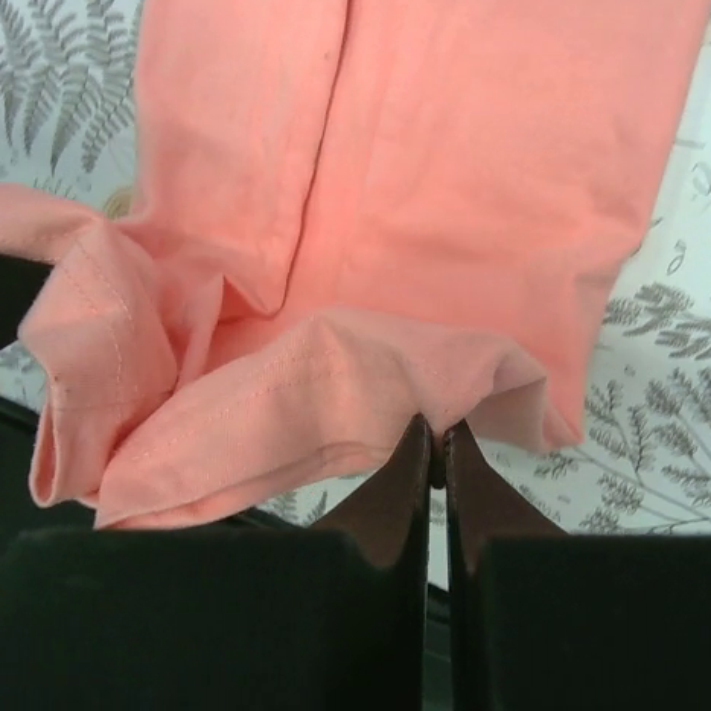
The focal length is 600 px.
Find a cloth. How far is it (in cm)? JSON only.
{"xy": [399, 178], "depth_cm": 24.5}
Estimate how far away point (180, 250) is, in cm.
26.4
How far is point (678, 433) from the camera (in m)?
0.23
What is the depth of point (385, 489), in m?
0.10
